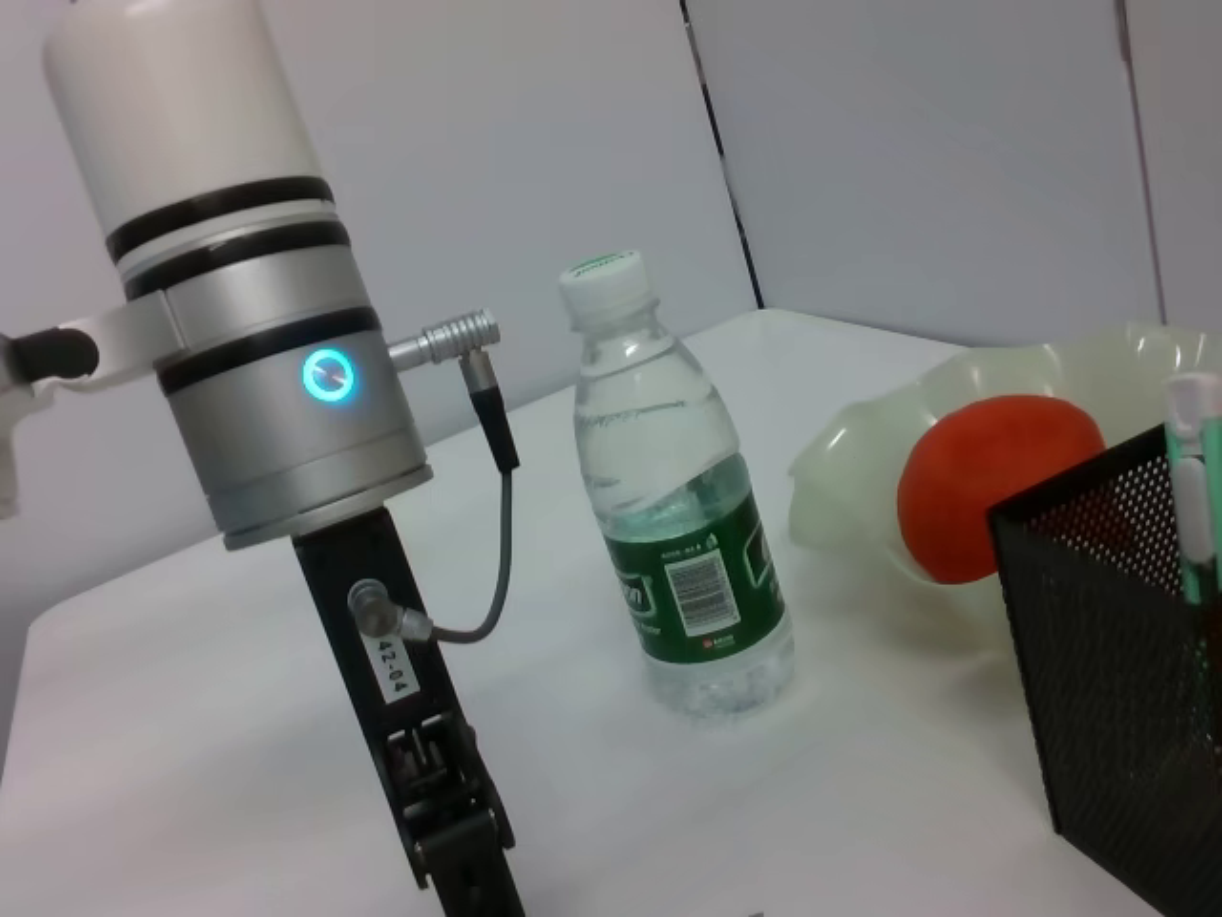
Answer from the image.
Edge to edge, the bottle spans 5.7 cm.
